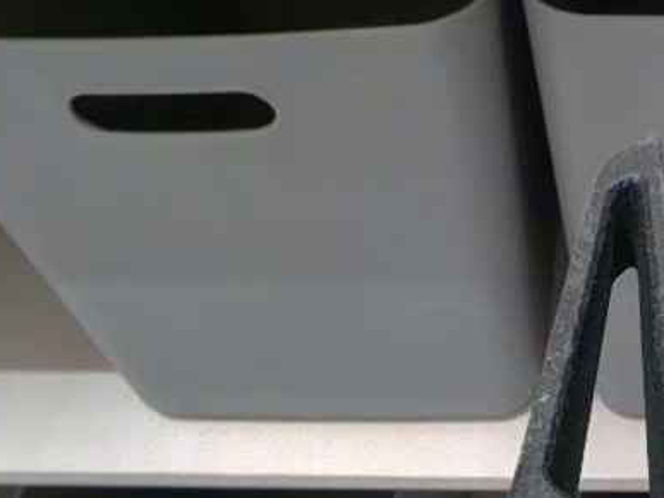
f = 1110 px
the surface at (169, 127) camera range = 47 centimetres
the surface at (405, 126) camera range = 42 centimetres
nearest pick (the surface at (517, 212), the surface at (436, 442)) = The surface at (517, 212)
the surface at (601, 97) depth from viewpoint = 39 centimetres
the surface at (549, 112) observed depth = 42 centimetres
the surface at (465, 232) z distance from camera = 48 centimetres
